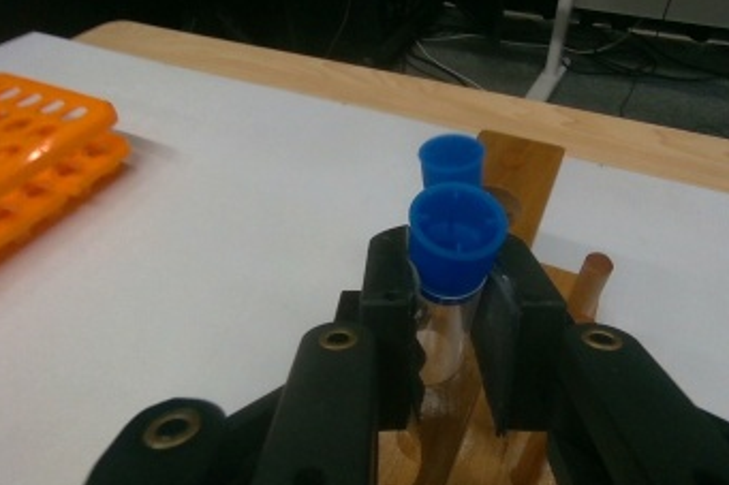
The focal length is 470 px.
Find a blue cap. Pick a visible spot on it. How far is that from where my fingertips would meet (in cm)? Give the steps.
Where the fingertips would meet: pixel (433, 279), depth ≈ 11.2 cm
Blue cap: pixel (458, 221), depth ≈ 8.0 cm
Ahead = object depth − fingertip depth = 8.0 − 11.2 = -3.2 cm
Right of the fingertips ≈ 0.2 cm
Down from the fingertips ≈ -1.2 cm
Straight-line distance = √(ahead² + right² + down²) = √((-3.2)² + 0.2² + (-1.2)²) = 3.4 cm
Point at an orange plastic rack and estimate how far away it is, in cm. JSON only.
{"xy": [33, 146], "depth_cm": 26.8}
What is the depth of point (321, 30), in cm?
143.9
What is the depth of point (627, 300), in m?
0.232
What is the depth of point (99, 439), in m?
0.196
